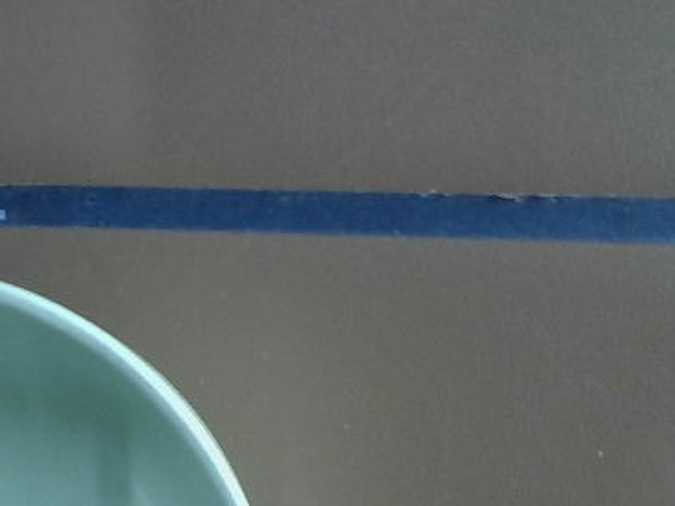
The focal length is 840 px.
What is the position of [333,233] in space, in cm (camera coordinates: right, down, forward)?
(-0.1, -0.4, 19.3)

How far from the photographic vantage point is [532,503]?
0.630 feet

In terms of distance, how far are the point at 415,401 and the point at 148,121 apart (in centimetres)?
8.9

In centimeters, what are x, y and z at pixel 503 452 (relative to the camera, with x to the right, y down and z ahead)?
(3.6, 4.4, 19.2)

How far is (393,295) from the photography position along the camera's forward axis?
0.193m

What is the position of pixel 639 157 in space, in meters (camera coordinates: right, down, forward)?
(0.066, -0.021, 0.192)

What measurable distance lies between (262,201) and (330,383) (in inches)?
1.73

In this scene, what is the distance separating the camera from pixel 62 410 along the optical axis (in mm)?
180

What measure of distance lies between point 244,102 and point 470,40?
0.053m

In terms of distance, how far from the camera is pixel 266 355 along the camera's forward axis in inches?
7.59

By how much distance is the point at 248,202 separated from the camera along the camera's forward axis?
19.3cm

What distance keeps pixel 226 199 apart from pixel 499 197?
62 millimetres

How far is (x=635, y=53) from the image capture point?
19.2 cm

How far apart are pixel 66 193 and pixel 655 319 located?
13.6 centimetres

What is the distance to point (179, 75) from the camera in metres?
0.193

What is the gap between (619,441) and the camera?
7.56 inches

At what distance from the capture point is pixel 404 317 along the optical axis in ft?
0.632

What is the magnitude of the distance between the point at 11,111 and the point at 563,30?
0.129 meters
